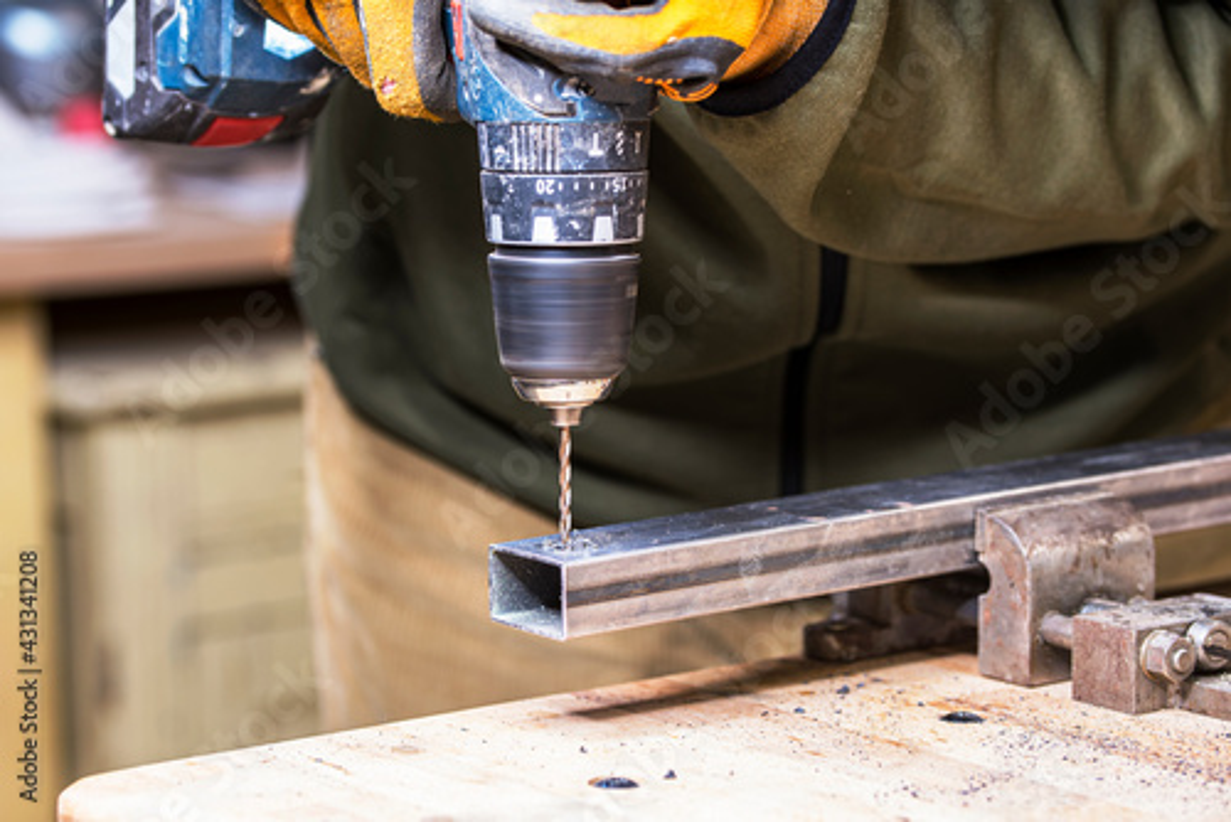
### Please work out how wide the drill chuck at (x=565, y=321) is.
Probably around 1.6 inches.

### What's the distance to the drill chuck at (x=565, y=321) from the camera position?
That's 31.0 inches.

